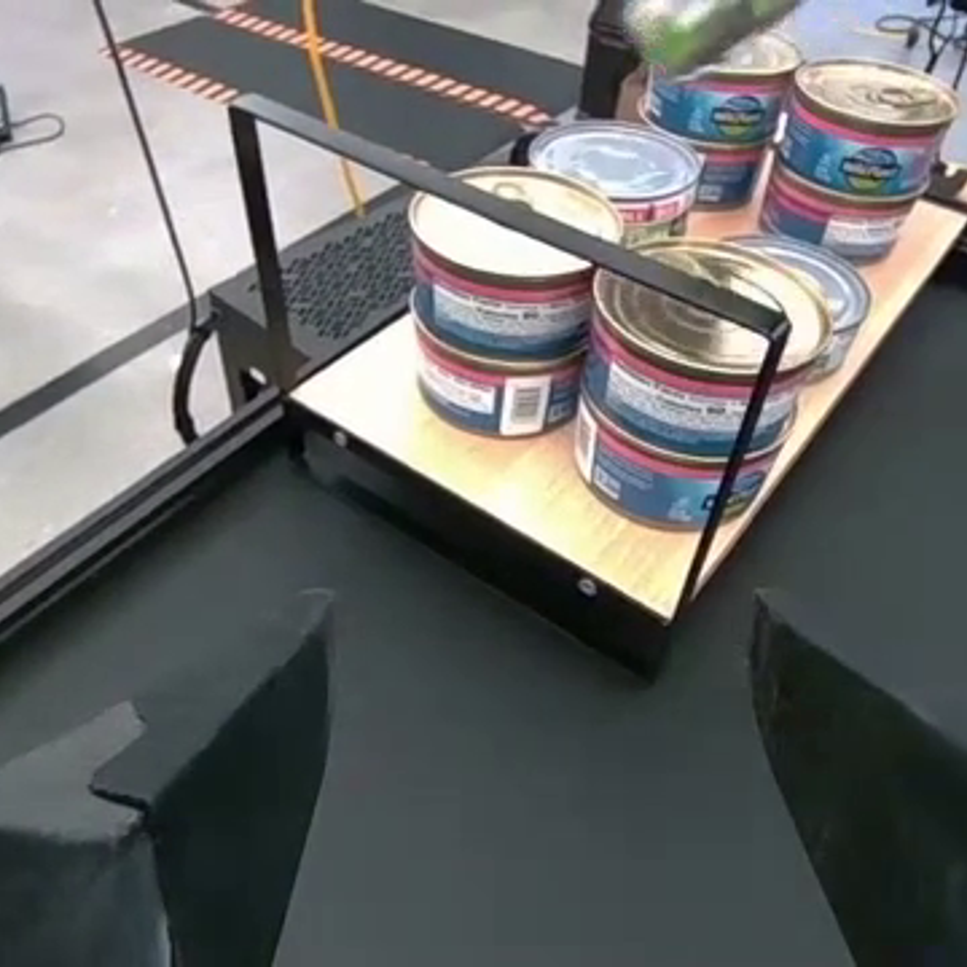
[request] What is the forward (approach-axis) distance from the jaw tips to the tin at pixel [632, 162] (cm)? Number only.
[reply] 37
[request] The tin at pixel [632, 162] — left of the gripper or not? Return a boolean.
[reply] false
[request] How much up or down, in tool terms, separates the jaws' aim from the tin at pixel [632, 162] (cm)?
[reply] up 6
